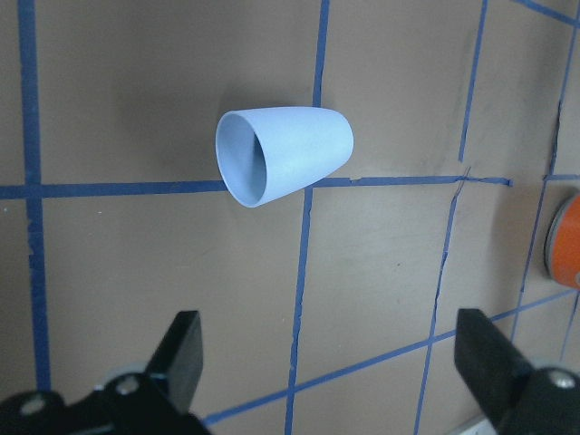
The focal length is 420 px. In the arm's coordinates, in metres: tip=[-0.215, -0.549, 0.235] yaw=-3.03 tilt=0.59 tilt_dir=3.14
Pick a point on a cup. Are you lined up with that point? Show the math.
Cup: pixel (275, 151)
Where the gripper would land: (157, 201)
Gap right in the image ≈ 0.070 m
Gap up in the image ≈ 0.042 m
Image right, in the arm's axes = (cos(yaw), sin(yaw)) = (cos(-3.03), sin(-3.03)) = (-0.994, -0.111)
Image up, in the arm's axes = (-sin(yaw), cos(yaw)) = (0.111, -0.994)
Move = gap right · image right + gap up · image up = 0.070 · (-0.994, -0.111) + 0.042 · (0.111, -0.994) = (-0.065, -0.050) m
Goal = tip + move = (-0.215, -0.549) + (-0.065, -0.050) = (-0.280, -0.599) m
Distance to move = √((-0.065)² + (-0.050)²) = 0.082 m
Lined up (within 0.02 m)? 0.082 ≥ 0.02, so no
